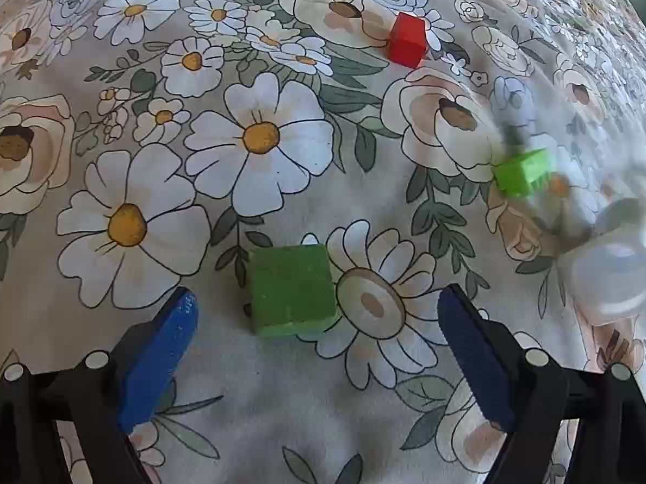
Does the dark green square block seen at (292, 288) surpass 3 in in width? No
